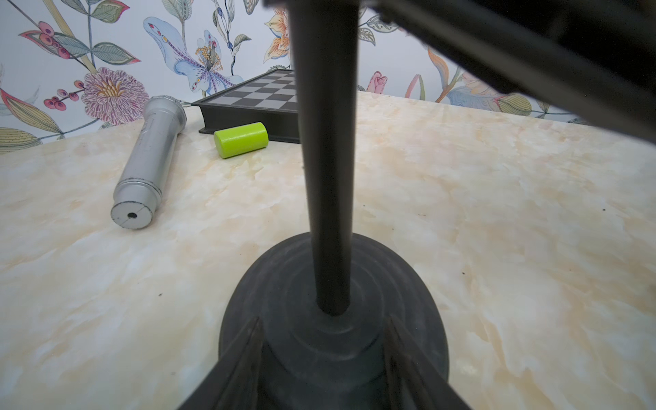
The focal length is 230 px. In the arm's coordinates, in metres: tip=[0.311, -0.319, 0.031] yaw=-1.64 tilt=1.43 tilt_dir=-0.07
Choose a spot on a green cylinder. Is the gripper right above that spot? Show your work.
Green cylinder: pixel (244, 138)
Going straight down, the gripper lands at: (325, 329)
Gap right in the picture ≈ -0.095 m
Gap up in the picture ≈ 0.210 m
Picture right, in the arm's axes = (cos(yaw), sin(yaw)) = (cos(-1.64), sin(-1.64)) = (-0.069, -0.998)
Picture up, in the arm's axes = (-sin(yaw), cos(yaw)) = (0.998, -0.069)
Move = gap right × picture right + gap up × picture up = -0.095 × (-0.069, -0.998) + 0.210 × (0.998, -0.069) = (0.216, 0.080) m
Goal = tip + move = (0.311, -0.319) + (0.216, 0.080) = (0.527, -0.239) m
Distance to move = √(0.216² + 0.080²) = 0.230 m
Lined up (within 0.02 m)? 0.230 ≥ 0.02, so no
